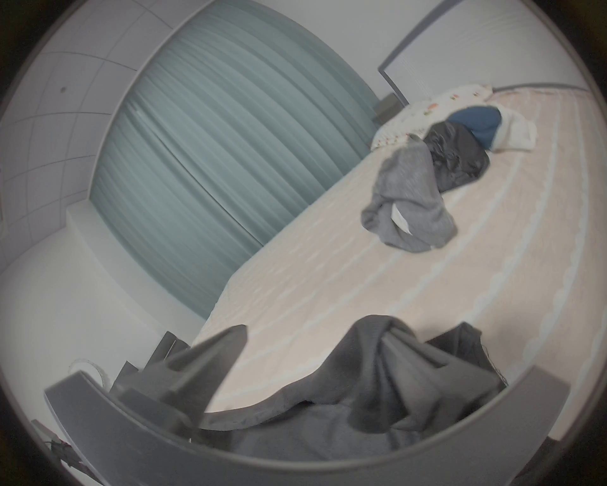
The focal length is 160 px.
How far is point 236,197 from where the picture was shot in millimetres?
1371

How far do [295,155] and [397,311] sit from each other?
134.5cm

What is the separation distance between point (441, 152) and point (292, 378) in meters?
0.493

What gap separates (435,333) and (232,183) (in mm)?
1541

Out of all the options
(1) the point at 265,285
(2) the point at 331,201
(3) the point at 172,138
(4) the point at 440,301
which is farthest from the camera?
(3) the point at 172,138

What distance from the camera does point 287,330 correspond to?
0.314 meters

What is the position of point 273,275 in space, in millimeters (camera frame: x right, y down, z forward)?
(-110, 122, 613)

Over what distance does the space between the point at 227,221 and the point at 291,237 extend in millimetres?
906

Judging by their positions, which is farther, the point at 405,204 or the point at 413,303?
the point at 405,204

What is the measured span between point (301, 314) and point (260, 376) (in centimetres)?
15.0

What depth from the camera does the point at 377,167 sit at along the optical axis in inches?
26.02

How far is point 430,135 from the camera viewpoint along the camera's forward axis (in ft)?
0.875

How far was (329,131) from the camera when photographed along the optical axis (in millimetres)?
1168

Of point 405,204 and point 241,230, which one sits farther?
point 241,230

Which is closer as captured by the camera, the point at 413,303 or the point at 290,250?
the point at 413,303

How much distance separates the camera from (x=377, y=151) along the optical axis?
876mm

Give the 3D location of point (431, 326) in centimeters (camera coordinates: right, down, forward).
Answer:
(14.2, 9.1, 14.0)

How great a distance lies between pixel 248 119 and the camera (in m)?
1.110

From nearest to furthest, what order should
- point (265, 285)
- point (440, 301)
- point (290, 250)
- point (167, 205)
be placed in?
point (440, 301) < point (265, 285) < point (290, 250) < point (167, 205)

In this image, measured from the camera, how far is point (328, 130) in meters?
1.166

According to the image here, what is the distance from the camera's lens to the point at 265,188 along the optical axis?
53.04 inches

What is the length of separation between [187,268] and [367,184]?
202.6cm

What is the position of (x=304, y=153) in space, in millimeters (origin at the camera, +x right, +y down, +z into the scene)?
(17, -736, 1239)
